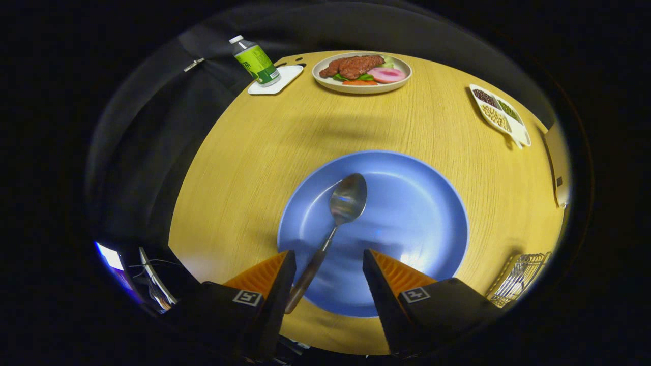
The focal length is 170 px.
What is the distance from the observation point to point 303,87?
29.1cm

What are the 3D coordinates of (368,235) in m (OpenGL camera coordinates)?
(0.041, -0.054, -0.166)

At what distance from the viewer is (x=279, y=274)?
10.0 centimetres

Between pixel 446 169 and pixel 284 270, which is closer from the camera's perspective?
pixel 284 270

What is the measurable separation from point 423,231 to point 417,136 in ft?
0.471

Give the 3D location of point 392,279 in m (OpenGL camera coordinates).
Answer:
(0.041, -0.067, -0.088)

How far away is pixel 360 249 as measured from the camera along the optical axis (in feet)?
0.533

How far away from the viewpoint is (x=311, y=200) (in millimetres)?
183

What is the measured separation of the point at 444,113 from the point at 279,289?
0.330 metres

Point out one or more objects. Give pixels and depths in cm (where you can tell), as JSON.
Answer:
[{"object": "green-labelled bottle", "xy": [256, 61]}, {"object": "wire cutlery holder", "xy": [521, 277]}, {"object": "metal spoon", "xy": [347, 199], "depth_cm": 17.5}, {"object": "blue plate", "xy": [407, 203], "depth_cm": 16.7}, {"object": "table", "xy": [244, 168], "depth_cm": 24.5}, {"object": "white coaster", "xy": [277, 80], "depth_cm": 31.6}]

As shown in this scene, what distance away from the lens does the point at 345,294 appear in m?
0.146

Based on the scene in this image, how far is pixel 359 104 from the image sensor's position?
0.778 ft

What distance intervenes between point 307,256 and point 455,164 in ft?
0.736

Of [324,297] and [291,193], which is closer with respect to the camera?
[324,297]

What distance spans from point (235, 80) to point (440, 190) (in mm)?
914

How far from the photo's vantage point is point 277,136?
0.818 feet

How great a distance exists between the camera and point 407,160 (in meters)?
0.166

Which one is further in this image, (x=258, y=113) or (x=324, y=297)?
(x=258, y=113)
